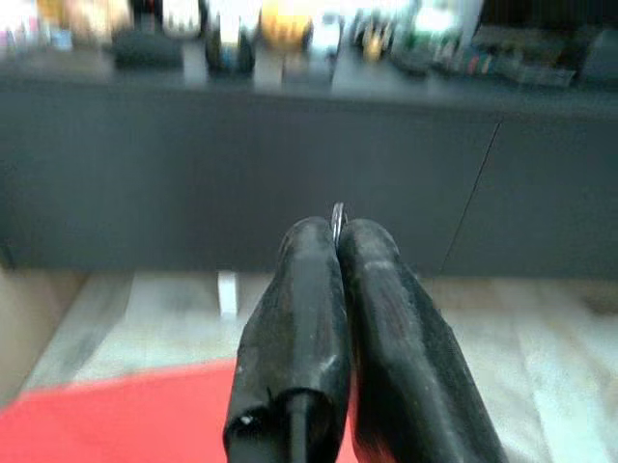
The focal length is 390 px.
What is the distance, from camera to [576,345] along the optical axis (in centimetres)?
94.1

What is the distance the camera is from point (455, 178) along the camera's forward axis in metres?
0.633

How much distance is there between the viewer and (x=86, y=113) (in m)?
0.528

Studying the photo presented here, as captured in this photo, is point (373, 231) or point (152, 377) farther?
point (152, 377)

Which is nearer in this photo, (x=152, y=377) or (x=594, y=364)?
(x=152, y=377)

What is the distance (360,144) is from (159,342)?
612 mm

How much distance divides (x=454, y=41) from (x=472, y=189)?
15.88 inches

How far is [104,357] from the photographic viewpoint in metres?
0.806

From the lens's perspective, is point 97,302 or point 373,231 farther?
point 97,302

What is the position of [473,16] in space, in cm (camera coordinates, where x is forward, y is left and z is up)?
(88.1, -37.8, 48.1)

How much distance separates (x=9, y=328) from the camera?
69.2 centimetres

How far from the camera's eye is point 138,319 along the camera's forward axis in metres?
0.893

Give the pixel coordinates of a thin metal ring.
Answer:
[337, 220]

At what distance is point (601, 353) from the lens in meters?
0.929

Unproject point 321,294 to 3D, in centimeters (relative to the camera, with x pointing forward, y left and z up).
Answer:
(6.1, -0.2, -1.1)

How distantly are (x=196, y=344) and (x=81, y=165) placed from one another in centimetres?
45.9

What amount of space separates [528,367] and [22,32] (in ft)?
3.776

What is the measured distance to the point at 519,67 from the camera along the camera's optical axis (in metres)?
0.693

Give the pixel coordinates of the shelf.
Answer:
(291, 67)
